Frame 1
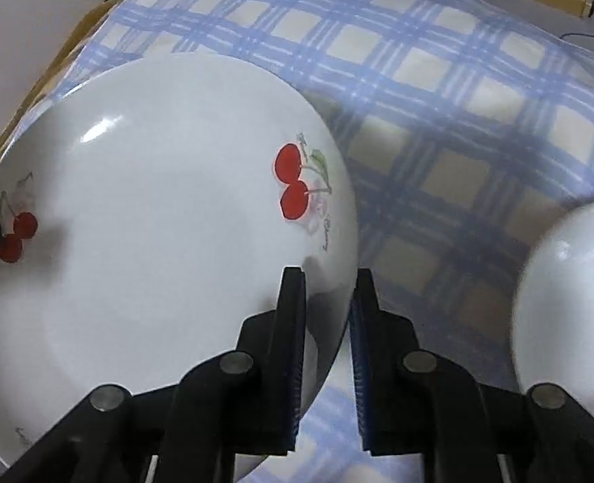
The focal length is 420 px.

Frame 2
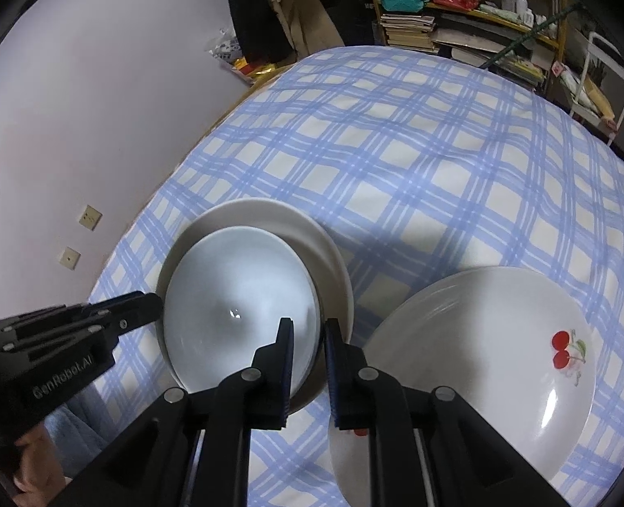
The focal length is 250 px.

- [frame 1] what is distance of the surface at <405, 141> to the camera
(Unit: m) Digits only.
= 0.224
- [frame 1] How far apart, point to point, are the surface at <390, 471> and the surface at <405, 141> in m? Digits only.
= 0.176
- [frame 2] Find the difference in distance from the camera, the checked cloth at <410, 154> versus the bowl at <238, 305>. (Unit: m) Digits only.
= 0.050
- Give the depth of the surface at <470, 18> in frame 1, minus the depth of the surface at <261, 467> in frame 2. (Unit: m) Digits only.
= 0.105
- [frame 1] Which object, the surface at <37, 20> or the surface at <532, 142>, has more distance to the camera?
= surface at <37, 20>
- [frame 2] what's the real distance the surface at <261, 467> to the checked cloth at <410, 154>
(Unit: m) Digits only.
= 0.286
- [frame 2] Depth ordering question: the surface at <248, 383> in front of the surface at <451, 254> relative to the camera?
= yep
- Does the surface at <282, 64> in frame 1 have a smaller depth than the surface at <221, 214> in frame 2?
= nope
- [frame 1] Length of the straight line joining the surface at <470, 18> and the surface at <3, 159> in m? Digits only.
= 0.300
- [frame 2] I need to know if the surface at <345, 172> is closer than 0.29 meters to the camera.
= yep
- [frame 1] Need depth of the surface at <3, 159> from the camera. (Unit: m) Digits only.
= 0.173
